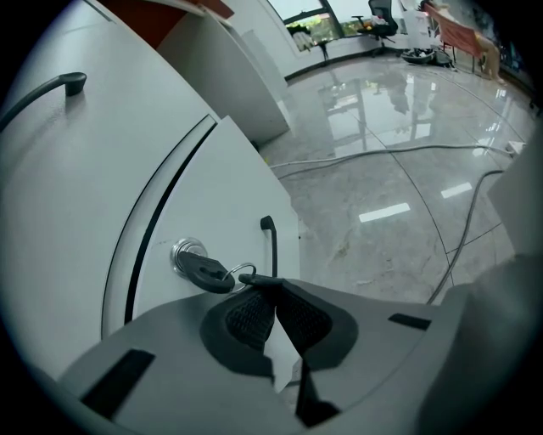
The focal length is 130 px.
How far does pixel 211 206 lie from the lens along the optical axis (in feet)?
0.362

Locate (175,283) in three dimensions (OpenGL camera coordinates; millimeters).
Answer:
(-66, -46, -69)

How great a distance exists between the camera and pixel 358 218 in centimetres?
24.7

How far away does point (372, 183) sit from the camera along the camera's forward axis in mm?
261

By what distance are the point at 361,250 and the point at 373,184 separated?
16.2 centimetres

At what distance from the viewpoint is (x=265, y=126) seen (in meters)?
0.573

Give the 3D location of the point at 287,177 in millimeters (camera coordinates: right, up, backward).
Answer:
(49, 130, -421)

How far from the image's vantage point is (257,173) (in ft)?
0.550

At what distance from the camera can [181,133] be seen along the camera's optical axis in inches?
3.28

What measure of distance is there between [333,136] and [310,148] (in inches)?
3.98

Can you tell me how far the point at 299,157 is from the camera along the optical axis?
43.9cm

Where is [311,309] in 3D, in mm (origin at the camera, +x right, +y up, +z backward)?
(22, -54, -62)

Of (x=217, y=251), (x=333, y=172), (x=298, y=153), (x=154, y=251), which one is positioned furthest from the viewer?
(x=298, y=153)

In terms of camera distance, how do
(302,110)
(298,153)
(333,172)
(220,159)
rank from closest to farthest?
(220,159)
(333,172)
(298,153)
(302,110)

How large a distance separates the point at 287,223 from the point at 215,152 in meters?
0.148

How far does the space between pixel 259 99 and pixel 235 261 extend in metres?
0.665

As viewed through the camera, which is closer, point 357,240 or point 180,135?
point 180,135

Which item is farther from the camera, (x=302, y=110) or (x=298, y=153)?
(x=302, y=110)

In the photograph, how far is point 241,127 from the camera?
57.4cm

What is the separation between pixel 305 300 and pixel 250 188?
0.412 ft

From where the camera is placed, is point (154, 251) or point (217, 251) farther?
point (217, 251)

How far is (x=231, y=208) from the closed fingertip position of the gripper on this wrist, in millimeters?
79

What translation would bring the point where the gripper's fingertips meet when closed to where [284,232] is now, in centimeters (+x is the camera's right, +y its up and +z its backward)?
(1.0, 2.8, -8.5)

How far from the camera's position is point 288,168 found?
1.439 ft

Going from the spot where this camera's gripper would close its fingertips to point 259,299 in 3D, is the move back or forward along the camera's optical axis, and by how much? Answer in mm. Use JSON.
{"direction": "back", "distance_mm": 32}

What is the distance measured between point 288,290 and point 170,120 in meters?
0.163

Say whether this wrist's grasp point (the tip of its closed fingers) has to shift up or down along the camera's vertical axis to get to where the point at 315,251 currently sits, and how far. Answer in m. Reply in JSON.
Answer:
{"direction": "down", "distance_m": 0.023}
